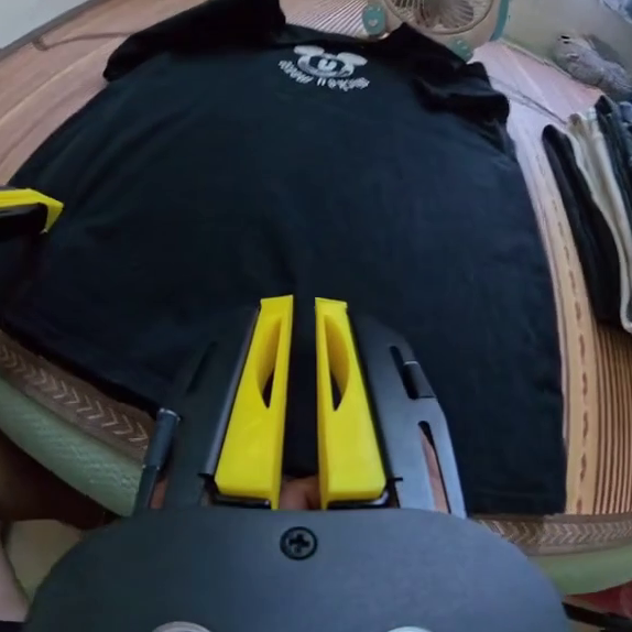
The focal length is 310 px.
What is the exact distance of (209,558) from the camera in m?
0.042

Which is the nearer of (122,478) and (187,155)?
(122,478)

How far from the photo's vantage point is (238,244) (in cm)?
23.9

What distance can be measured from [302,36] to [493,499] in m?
0.707

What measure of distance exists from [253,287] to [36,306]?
20.1 centimetres

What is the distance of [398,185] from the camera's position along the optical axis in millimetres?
290

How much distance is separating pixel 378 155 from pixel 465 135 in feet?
0.525

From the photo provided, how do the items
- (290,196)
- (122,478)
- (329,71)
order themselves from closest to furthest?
(122,478) < (290,196) < (329,71)

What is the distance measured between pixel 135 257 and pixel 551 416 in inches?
14.91

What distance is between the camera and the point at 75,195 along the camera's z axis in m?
0.246

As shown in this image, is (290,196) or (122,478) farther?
(290,196)

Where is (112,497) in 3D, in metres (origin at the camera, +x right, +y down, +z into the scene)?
(-0.156, 0.143, 0.185)

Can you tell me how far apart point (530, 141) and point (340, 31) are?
17.97 inches

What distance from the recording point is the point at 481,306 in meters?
0.248

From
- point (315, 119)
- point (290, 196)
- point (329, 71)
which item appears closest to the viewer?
point (290, 196)

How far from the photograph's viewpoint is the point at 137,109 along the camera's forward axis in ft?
1.000

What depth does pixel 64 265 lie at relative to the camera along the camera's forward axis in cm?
21.8

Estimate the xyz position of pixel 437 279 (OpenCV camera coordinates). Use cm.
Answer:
(10.5, -3.1, 25.3)

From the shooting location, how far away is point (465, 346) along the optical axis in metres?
0.232

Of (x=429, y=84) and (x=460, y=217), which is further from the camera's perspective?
(x=429, y=84)

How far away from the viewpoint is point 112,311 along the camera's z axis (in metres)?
0.210

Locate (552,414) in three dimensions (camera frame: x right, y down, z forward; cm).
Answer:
(20.6, 8.6, 21.7)

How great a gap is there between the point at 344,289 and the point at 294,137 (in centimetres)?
18.9
